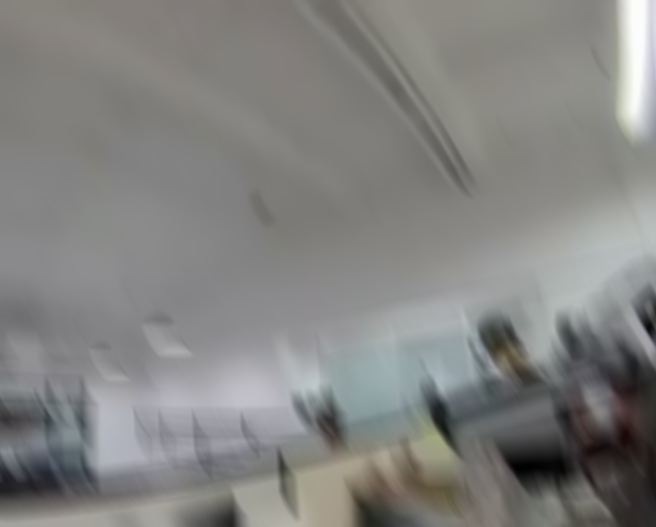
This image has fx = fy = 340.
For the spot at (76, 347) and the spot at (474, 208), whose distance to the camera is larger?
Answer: the spot at (76, 347)
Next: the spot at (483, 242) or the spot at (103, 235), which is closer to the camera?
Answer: the spot at (483, 242)
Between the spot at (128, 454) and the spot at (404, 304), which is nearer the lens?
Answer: the spot at (404, 304)
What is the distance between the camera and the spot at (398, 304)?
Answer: 368 cm
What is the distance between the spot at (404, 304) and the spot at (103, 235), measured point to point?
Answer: 387 cm
